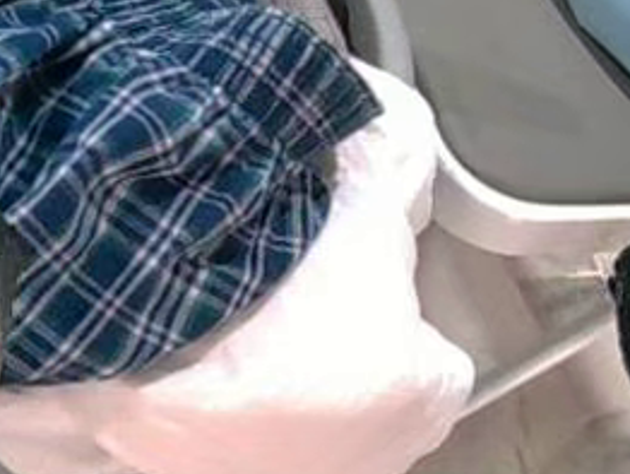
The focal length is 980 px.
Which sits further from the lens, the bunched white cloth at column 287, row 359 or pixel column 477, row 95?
pixel column 477, row 95

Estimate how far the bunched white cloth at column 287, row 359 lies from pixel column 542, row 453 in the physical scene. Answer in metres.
approx. 0.79 m

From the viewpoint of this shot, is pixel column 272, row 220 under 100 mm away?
nope

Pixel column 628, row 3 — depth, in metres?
approx. 0.73 m

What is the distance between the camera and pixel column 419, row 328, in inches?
approx. 13 in

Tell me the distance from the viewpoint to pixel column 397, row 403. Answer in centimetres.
approx. 31 cm

